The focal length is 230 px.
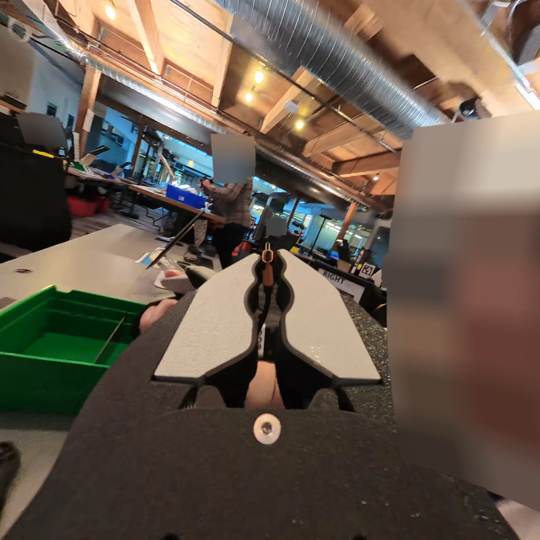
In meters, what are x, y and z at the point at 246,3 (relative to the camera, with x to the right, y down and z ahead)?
(-0.183, -2.095, 1.783)

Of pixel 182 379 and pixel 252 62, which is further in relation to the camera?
pixel 252 62

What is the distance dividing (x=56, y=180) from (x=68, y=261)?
75.8 cm

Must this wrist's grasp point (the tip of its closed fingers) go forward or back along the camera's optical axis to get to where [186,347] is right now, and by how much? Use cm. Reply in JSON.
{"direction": "back", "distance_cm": 7.3}

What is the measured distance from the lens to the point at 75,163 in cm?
370.2

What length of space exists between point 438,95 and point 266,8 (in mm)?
2328

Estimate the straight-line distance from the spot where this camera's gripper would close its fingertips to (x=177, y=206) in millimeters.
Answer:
1843

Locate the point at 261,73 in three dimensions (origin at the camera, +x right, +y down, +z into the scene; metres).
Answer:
(-0.132, -3.245, 3.742)

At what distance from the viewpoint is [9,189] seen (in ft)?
3.358

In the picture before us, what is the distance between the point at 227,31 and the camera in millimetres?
2831

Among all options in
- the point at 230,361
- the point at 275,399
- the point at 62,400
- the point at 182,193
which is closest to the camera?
the point at 230,361

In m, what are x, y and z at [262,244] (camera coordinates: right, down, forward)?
(-0.071, -0.233, 2.075)

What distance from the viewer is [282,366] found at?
77mm

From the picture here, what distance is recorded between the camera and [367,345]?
73 millimetres

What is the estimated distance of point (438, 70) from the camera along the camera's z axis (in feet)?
6.711

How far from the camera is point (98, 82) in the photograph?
15.780ft

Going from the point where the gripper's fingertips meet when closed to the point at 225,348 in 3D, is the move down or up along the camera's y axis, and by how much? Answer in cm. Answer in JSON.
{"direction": "down", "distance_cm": 3.3}

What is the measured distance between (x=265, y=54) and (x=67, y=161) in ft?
8.214

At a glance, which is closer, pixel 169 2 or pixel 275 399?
pixel 275 399

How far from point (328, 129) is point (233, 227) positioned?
4131 mm

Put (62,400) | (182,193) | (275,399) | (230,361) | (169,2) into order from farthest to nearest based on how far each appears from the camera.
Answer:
(169,2)
(182,193)
(275,399)
(62,400)
(230,361)

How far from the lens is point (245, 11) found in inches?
72.56

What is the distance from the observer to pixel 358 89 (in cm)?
222.3

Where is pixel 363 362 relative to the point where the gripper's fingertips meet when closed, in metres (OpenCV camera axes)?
(0.029, 0.036, -0.076)

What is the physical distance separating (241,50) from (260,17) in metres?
2.303

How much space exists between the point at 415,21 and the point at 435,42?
0.246 m

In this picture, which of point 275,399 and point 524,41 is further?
point 524,41
